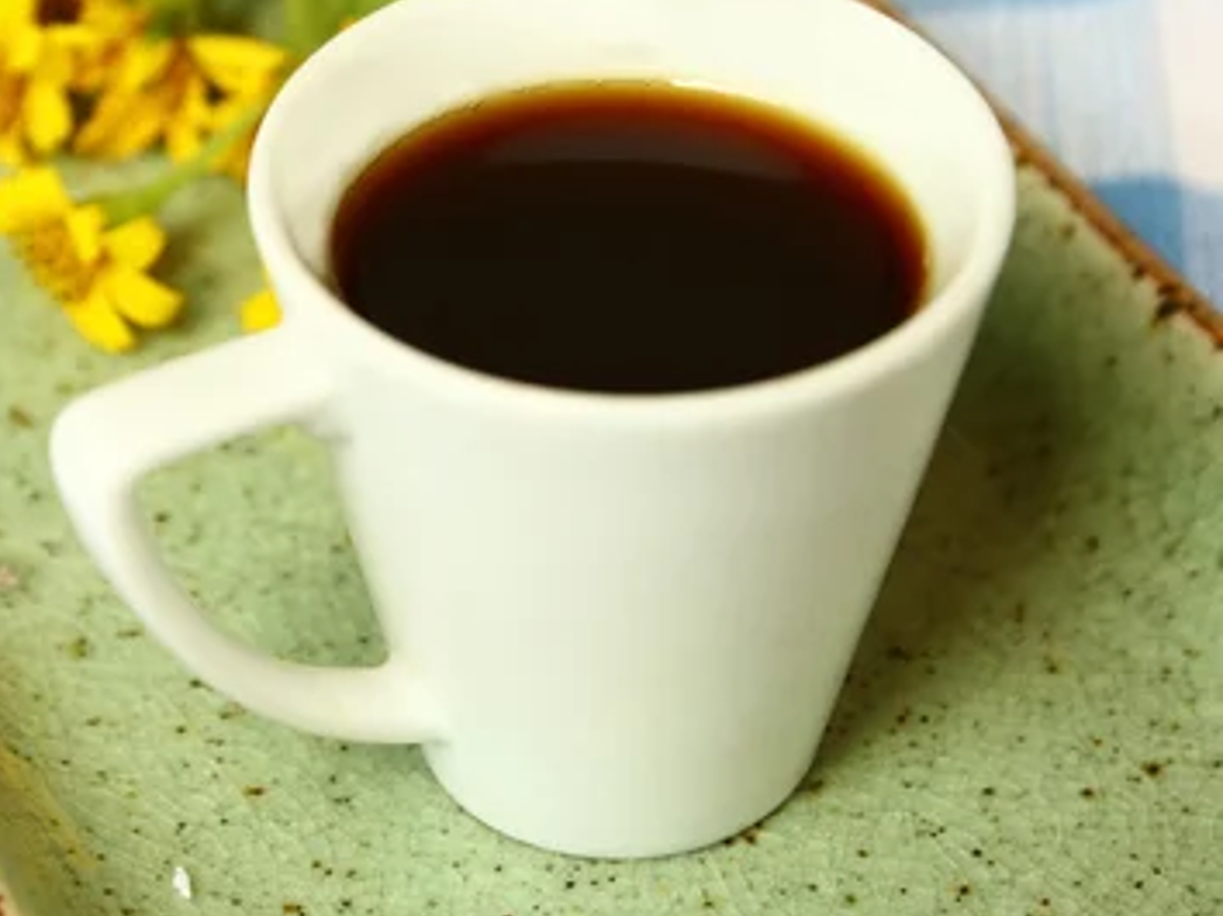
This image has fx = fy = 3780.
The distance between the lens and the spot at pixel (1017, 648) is 0.410 meters.
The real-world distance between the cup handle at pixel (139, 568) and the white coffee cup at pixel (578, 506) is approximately 0.045 meters.
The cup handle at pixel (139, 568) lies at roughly 0.363 meters from the camera.
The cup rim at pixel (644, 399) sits 0.341 meters from the camera.
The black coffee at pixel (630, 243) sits 0.383 meters from the camera.
